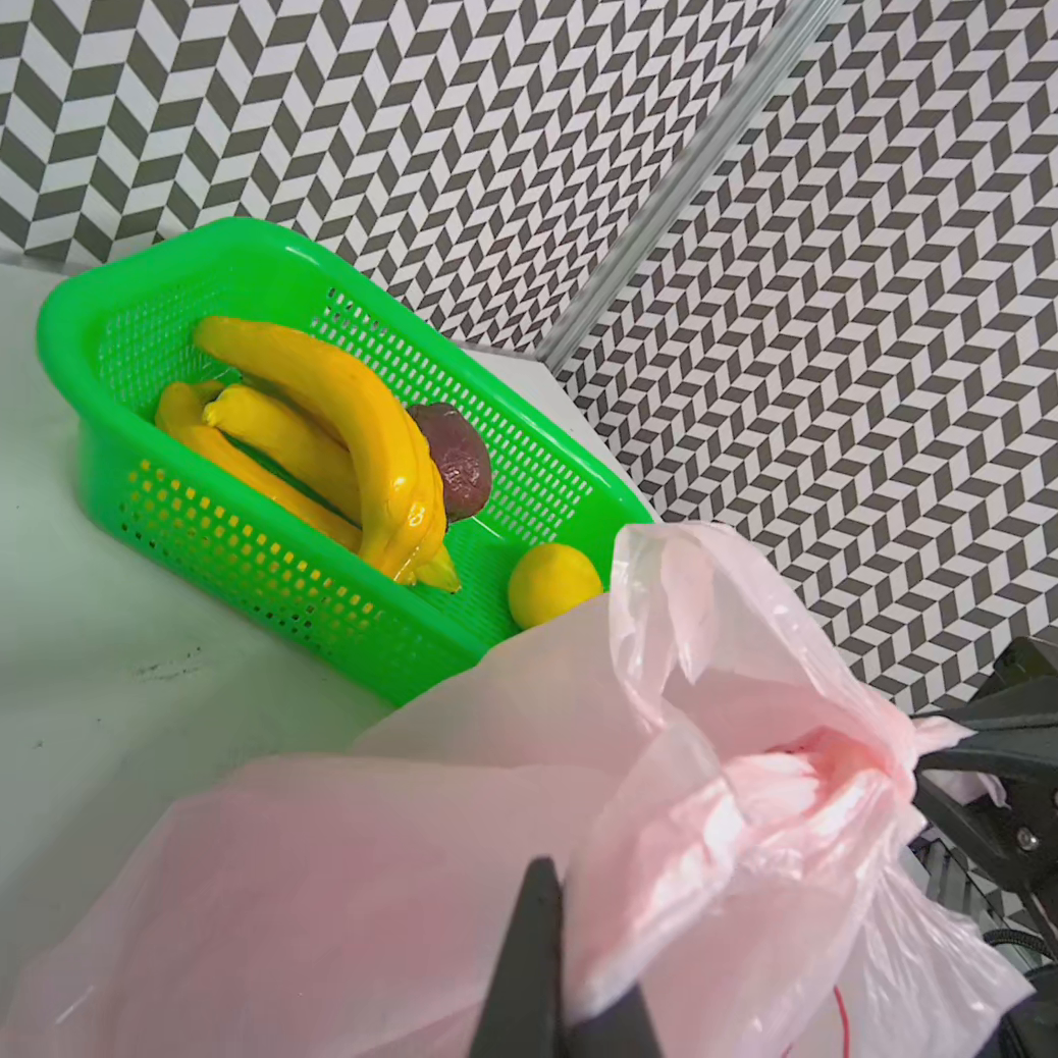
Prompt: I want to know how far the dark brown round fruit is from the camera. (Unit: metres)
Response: approx. 0.482 m

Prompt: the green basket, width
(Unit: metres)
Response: approx. 0.327 m

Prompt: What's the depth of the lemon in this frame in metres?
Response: approx. 0.492 m

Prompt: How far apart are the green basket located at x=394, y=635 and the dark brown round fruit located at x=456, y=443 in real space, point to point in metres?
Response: approx. 0.164 m

